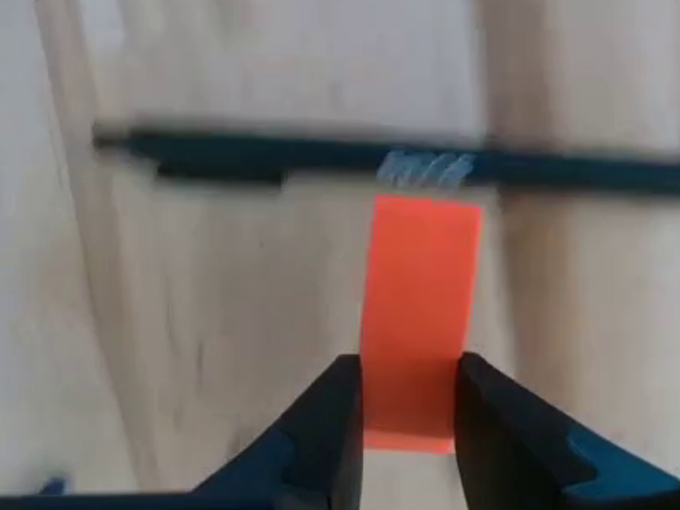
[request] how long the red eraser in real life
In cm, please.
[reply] About 4.4 cm
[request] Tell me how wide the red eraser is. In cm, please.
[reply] About 1.8 cm
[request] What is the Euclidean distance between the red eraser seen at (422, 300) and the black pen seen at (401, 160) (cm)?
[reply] About 4.2 cm
